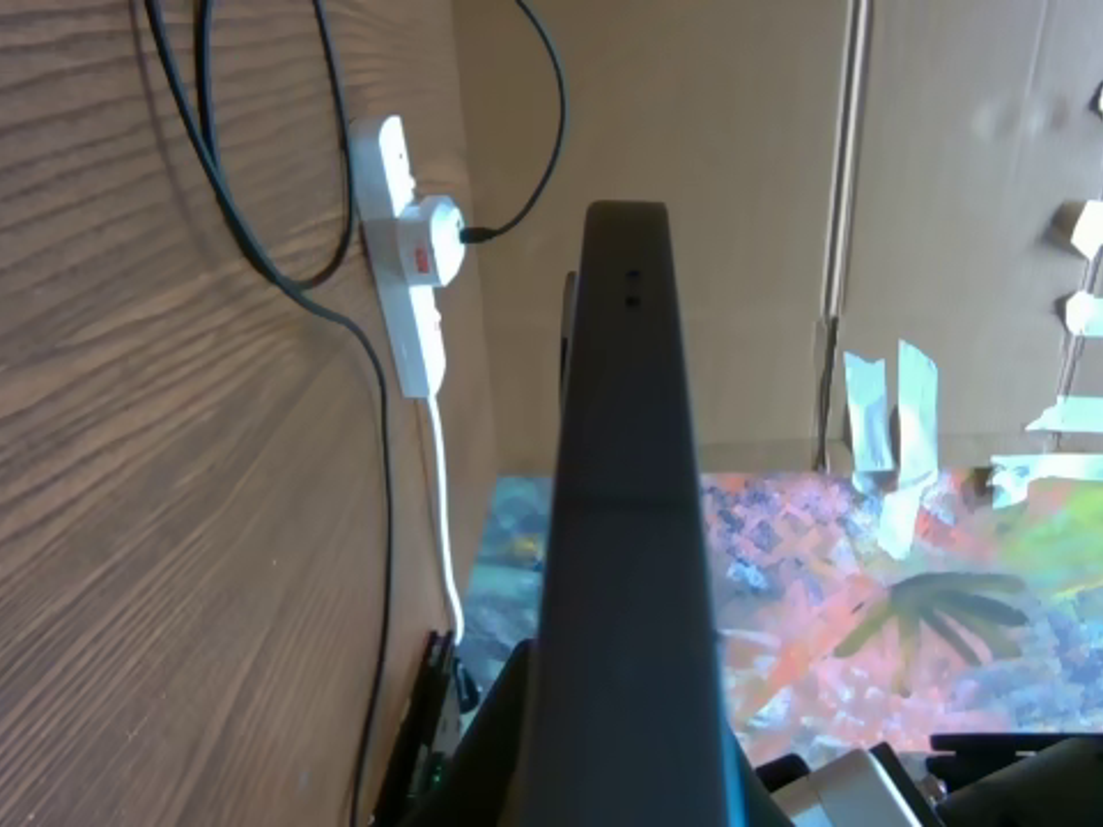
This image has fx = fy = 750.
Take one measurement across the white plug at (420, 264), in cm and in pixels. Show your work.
Actual size ≈ 19.8 cm
Edges: (390, 117), (443, 373)
Size in pixels = √((443 - 390)² + (373 - 117)²) = 261 px
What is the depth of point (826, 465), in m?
1.03
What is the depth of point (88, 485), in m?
0.23
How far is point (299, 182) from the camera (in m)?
0.40
